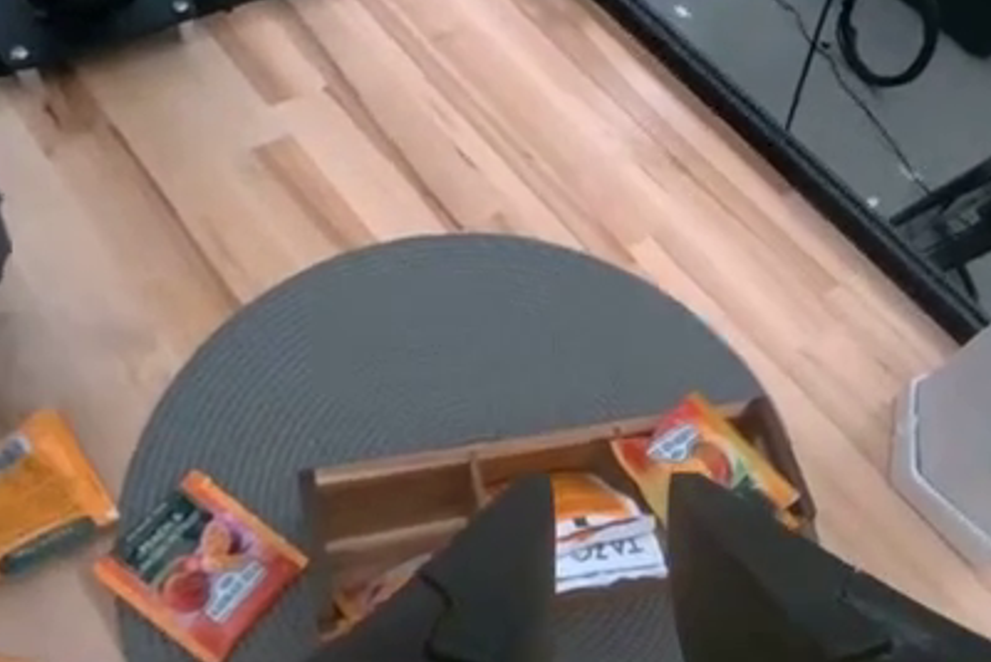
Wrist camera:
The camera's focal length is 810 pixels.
Q: Moving sideways at a steady speed, the orange paper tea sachet seen at (199,564) would exit the picture quickest by heading which way, left or right? Answer in JSON.
A: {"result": "left"}
Q: If someone blew on the orange paper tea sachet seen at (199,564) from the side facing the middle of the photo, which way would it drift in the image, right or left? Answer in JSON.
A: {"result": "left"}
